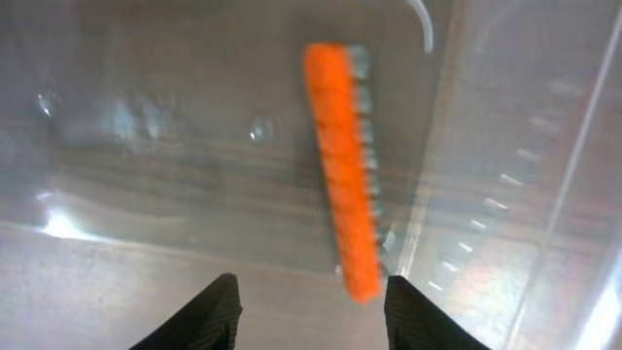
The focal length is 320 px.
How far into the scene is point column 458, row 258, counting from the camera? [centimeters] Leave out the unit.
16.8
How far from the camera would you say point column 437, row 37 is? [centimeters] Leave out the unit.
14.3
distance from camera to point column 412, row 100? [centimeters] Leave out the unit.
15.1
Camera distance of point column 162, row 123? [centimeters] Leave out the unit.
16.8
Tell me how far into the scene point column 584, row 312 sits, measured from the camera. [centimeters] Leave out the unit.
16.7
